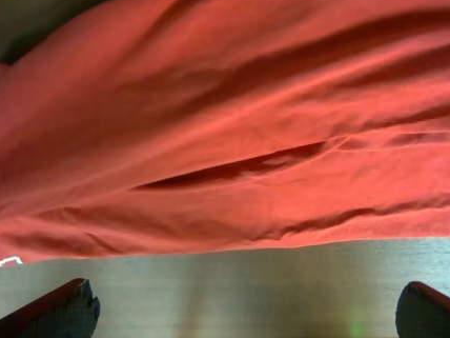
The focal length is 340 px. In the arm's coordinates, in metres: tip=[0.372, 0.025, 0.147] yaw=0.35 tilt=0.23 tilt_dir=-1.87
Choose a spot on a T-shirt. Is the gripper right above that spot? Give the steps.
T-shirt: at (239, 116)
Spot straight below the gripper: (279, 97)
Error right in the picture ~ -0.025 m
Error up in the picture ~ -0.013 m
Picture right, in the arm's axes = (cos(yaw), sin(yaw)) = (cos(0.35), sin(0.35)) = (0.939, 0.343)
Picture up, in the arm's axes = (-sin(yaw), cos(yaw)) = (-0.343, 0.939)
Move = error right * picture right + error up * picture up = -0.025 * (0.939, 0.343) + (-0.013) * (-0.343, 0.939) = (-0.019, -0.021) m
Goal = tip + move = (0.372, 0.025) + (-0.019, -0.021) = (0.353, 0.004) m
Distance to move = sqrt((-0.019)**2 + (-0.021)**2) = 0.028 m
Lined up (within 0.02 m)? 0.028 >= 0.02, so no
